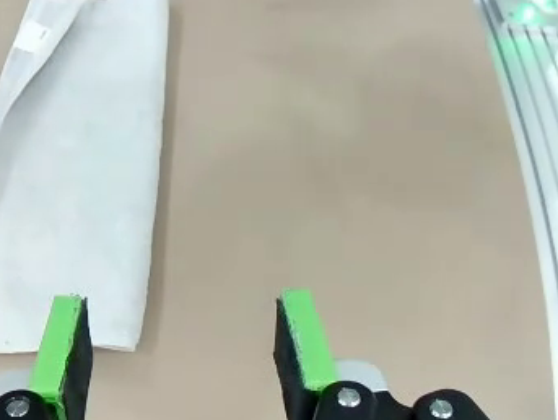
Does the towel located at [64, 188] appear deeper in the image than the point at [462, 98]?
No.
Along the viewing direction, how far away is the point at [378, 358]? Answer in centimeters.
41.9 cm.
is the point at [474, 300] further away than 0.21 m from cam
Yes.
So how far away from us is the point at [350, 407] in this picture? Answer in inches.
4.1 in.
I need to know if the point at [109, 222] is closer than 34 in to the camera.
Yes.
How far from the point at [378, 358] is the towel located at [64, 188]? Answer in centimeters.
28.0 cm.
